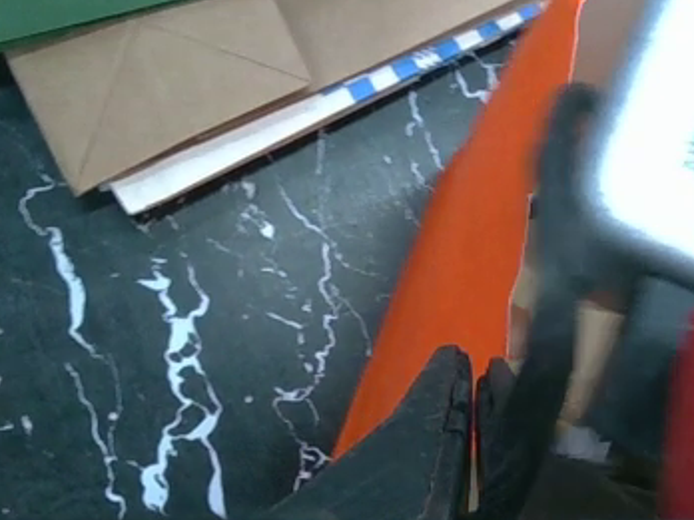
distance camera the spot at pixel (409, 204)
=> 43.8 centimeters.
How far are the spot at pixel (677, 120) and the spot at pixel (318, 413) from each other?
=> 36.8 centimeters.
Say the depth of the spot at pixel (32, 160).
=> 43.0 centimeters.
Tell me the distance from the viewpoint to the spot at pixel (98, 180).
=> 39.8 centimeters.
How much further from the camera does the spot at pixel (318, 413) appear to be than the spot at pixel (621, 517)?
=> 35.0 centimeters.
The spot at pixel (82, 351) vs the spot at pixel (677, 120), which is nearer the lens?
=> The spot at pixel (677, 120).
